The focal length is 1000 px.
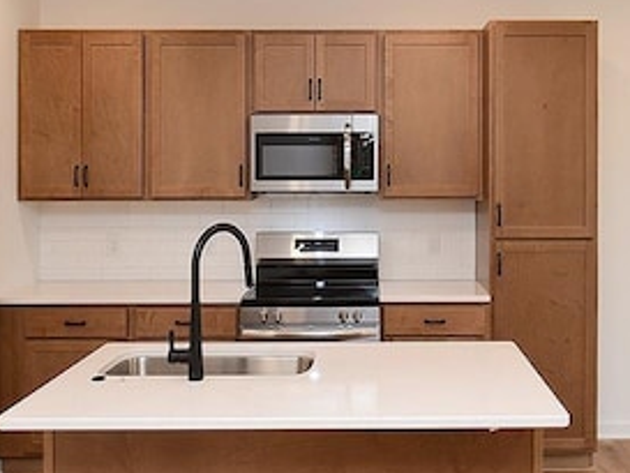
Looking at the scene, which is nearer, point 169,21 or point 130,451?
point 130,451

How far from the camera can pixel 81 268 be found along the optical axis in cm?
554

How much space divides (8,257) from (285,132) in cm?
152

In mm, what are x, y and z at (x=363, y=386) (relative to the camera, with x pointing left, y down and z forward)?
(-134, 405, 2694)

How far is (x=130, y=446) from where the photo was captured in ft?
9.02

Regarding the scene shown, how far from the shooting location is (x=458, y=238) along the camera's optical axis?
17.6 ft

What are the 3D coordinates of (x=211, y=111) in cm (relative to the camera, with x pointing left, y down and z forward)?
(51, -62, 511)

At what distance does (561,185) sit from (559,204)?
91 millimetres

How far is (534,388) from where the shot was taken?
2.62 metres

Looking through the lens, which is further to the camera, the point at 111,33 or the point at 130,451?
the point at 111,33

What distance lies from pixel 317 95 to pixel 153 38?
87 centimetres

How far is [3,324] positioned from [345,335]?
158 cm

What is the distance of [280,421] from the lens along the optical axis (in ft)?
7.78

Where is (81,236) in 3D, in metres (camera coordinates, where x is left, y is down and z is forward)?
(1.23, 0.00, 5.54)

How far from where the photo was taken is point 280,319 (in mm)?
4748

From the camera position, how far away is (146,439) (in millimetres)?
2742

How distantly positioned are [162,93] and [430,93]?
1.34m

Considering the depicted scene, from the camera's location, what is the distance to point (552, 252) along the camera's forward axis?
4.78 metres

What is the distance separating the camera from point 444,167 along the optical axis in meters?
5.02

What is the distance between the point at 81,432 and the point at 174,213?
282cm
